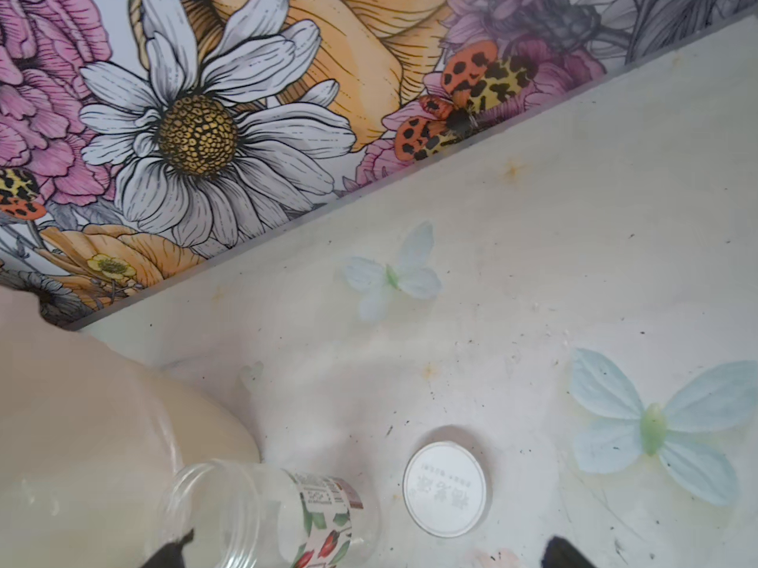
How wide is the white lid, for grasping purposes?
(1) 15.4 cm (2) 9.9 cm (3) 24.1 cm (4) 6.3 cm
4
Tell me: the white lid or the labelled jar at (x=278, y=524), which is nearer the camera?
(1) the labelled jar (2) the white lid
1
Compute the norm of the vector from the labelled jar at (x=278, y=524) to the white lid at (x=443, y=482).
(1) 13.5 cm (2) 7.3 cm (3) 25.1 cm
1
